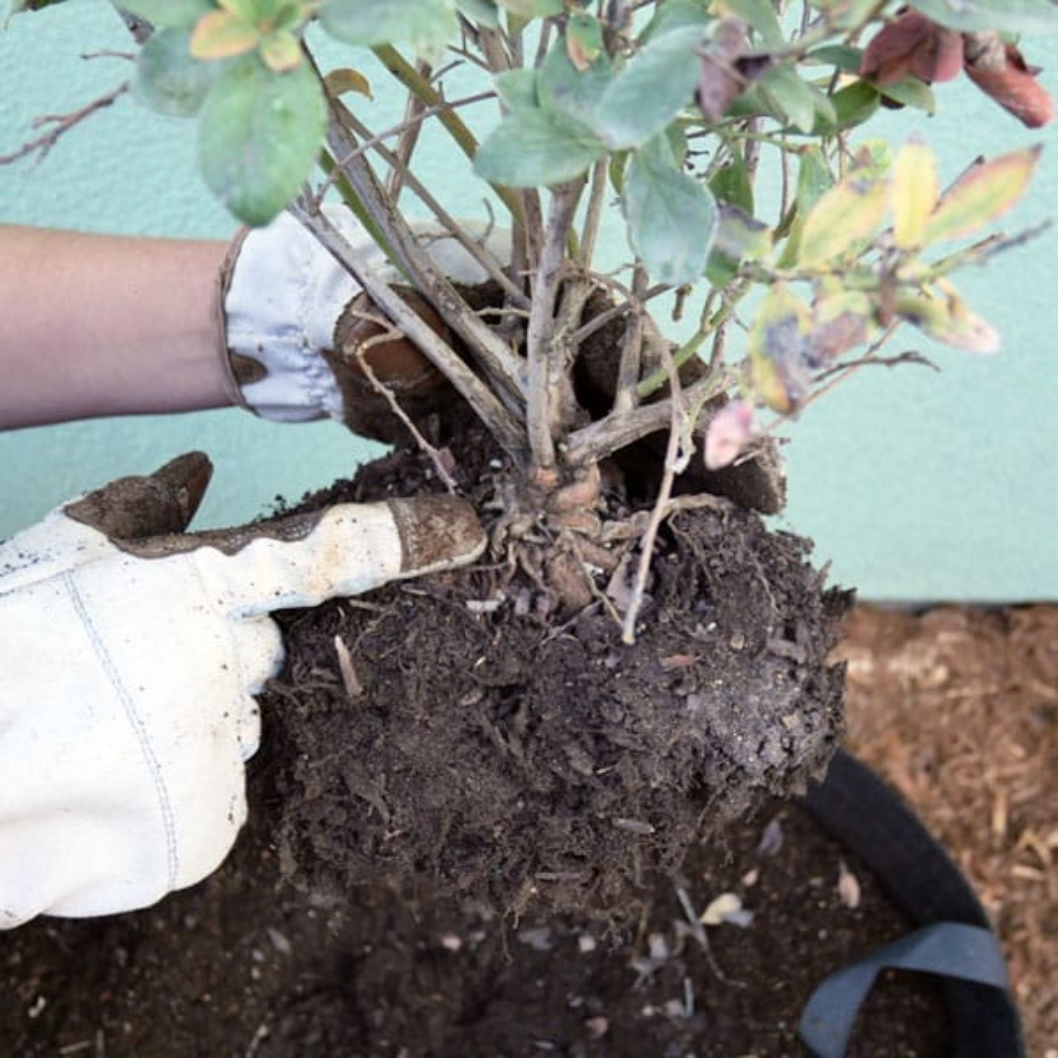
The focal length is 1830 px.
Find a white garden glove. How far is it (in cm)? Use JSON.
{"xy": [309, 314], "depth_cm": 73.9}
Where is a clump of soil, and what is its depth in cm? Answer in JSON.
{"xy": [545, 715], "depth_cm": 68.4}
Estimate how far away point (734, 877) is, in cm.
97.6
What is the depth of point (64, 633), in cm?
66.1
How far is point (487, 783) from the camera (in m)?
0.694
